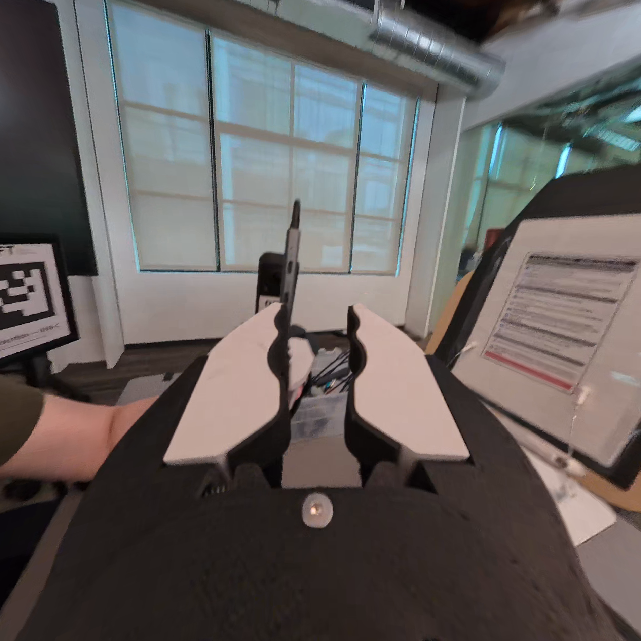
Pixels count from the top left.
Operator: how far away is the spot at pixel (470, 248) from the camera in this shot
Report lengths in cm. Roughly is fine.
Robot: around 348 cm
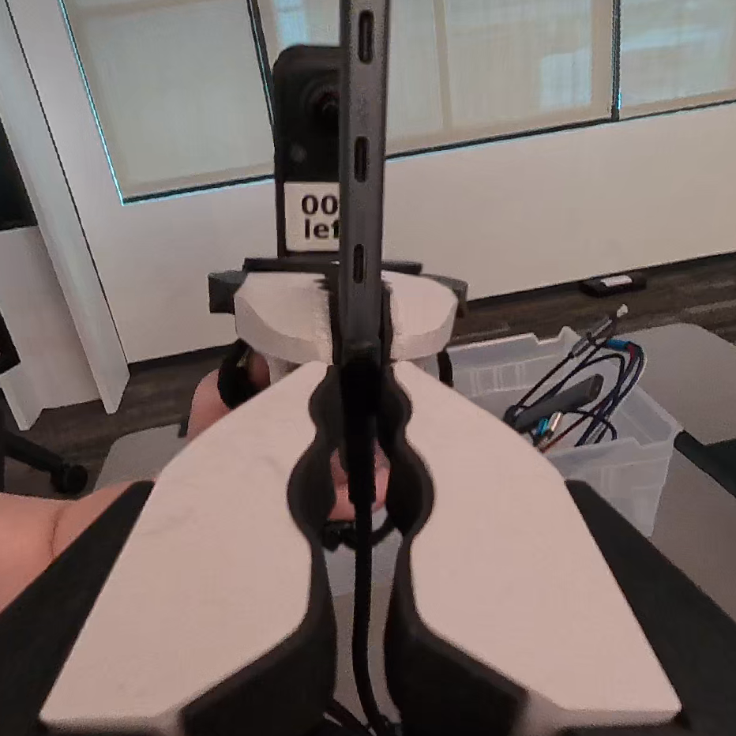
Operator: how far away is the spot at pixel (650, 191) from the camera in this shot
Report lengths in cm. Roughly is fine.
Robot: around 313 cm
